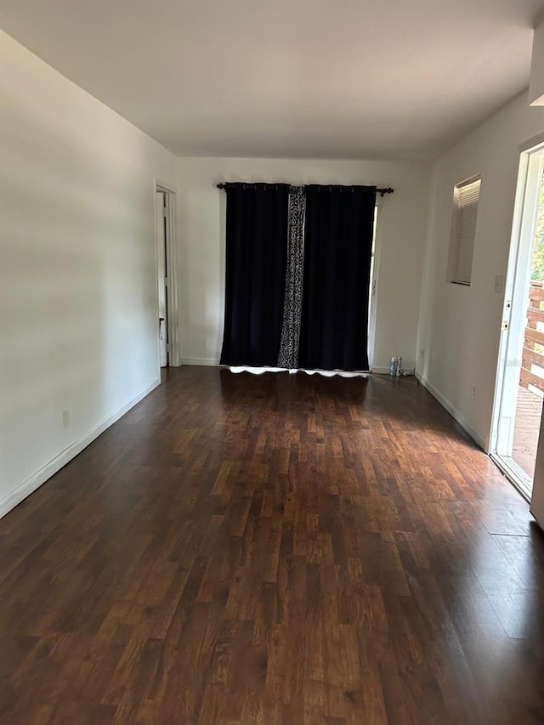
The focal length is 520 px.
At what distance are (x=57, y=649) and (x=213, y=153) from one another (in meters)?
5.03

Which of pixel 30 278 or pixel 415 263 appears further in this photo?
pixel 415 263

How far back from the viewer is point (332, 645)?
188cm

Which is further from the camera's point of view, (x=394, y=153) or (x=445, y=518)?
(x=394, y=153)

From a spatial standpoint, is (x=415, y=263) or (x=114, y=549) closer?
(x=114, y=549)

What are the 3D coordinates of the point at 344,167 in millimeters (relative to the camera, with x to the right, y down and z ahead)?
(815, -2184, 5875)

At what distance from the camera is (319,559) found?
241 centimetres

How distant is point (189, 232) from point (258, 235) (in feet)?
2.83

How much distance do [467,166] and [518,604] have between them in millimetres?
3618

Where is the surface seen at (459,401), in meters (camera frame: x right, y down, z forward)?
(1.59, 0.33, 4.45)

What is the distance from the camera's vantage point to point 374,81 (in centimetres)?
309

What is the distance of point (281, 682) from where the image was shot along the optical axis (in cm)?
171

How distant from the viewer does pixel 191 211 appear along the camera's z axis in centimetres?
612

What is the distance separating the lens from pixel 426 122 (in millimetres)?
4055

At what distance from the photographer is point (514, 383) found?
3.54 m

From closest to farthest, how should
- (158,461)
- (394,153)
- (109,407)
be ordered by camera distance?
1. (158,461)
2. (109,407)
3. (394,153)

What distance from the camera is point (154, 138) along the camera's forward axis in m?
4.96

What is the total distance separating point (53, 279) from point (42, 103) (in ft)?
3.23

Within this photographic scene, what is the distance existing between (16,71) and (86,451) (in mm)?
2314

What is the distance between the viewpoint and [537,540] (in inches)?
103

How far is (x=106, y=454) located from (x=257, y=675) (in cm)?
219

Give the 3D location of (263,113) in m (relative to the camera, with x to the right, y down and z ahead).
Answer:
(-0.06, -1.84, 3.87)

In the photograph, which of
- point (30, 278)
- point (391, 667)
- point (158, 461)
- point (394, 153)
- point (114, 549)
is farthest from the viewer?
point (394, 153)
